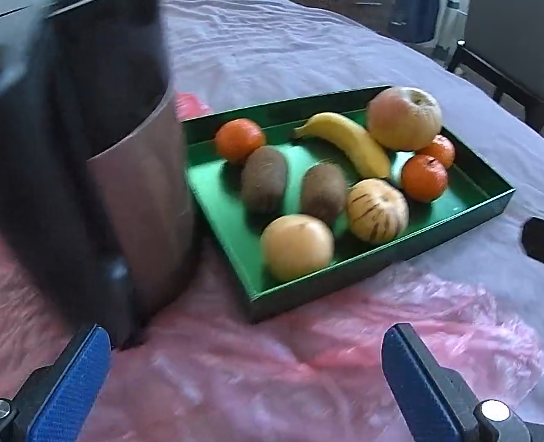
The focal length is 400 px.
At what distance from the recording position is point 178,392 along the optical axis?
21.3cm

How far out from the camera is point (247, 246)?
0.31 metres

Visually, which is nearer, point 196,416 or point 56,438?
point 56,438

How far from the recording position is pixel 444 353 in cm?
22.2

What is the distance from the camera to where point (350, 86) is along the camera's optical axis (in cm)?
51.1

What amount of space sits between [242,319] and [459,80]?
59.4cm

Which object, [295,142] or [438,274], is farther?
[295,142]

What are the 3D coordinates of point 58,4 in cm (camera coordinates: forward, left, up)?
(10.7, 7.2, 7.5)

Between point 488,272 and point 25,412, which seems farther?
point 488,272

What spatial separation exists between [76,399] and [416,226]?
0.31m

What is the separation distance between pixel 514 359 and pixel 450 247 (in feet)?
0.38

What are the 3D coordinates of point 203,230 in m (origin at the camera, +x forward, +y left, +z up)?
(0.308, 0.054, -0.008)

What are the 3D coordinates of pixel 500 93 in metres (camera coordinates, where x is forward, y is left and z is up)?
(1.395, -0.962, 0.526)

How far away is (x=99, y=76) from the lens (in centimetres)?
14.2

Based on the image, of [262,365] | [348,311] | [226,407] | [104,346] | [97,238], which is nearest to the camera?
[104,346]

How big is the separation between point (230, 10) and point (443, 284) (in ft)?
2.31

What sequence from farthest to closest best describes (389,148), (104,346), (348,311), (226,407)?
(389,148) → (348,311) → (226,407) → (104,346)

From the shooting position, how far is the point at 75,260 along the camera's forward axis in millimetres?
126

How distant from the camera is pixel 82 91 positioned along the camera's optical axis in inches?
5.48

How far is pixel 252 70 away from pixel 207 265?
33.3 cm

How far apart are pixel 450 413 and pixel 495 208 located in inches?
13.11

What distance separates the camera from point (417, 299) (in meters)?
0.27

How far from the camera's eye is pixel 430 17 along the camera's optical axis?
5.114ft
